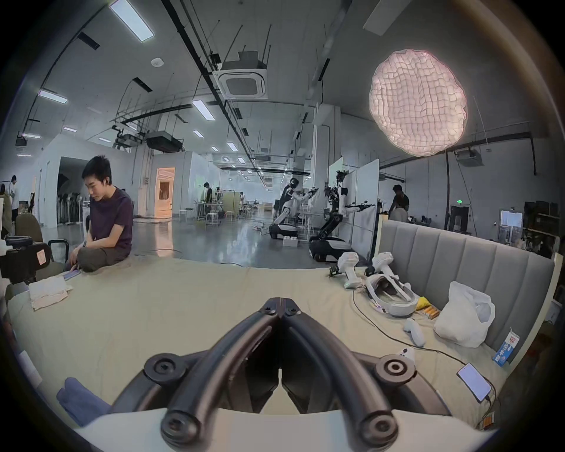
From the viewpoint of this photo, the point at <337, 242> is 2632 mm away.
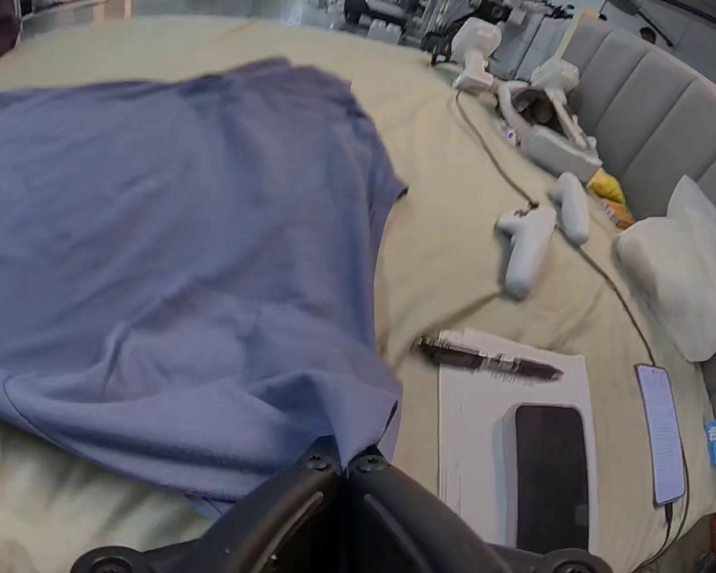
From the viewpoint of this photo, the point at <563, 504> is 189 mm away.
